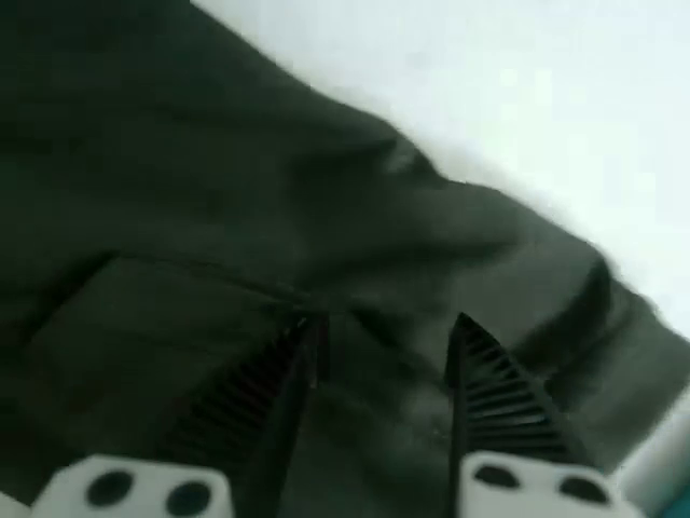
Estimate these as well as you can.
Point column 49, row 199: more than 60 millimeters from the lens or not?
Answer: yes
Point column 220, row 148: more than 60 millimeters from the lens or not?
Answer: yes
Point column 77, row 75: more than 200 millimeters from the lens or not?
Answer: no
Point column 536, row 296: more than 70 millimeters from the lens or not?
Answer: yes
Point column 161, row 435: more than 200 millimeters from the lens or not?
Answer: no
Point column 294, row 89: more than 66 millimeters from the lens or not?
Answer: yes
